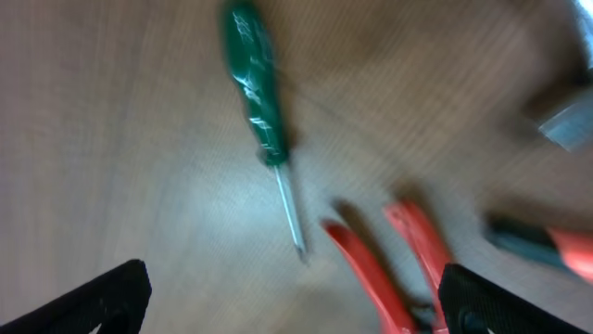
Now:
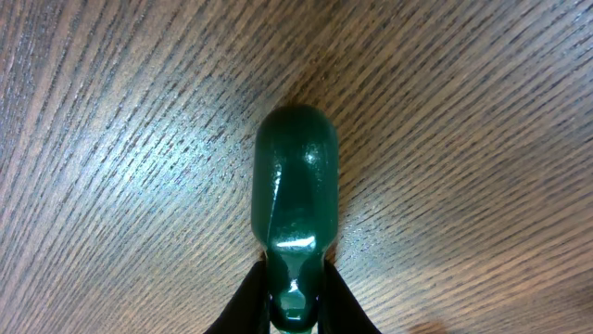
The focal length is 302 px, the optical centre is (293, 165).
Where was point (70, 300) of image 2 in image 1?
[164, 183]
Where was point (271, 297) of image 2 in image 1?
on the gripper
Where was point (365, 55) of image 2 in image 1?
out of view
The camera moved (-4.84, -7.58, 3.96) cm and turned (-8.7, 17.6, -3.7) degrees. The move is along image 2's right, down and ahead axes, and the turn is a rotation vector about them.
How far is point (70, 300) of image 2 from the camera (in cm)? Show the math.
Match in image 1: (164, 183)
Lens distortion: small
Corrected for the turn = (164, 183) rotated by (8.7, -17.6, 3.7) degrees = (32, 122)
Parallax in y = 122 - 300 = -178 px
Pixels from centre = 122 - 165 = -43 px
Depth = (focal length * move down - pixels from centre * move ahead) / parallax = (302 * (-7.58) - (-43) * 3.96) / (-178) = (-2289.16 - (-170.28)) / (-178) = -2118.88 / (-178) = 11.9 cm
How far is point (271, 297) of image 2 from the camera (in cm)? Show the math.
Match in image 1: it moves with the camera, so can't triangulate
Depth by eye: about 7.8 cm
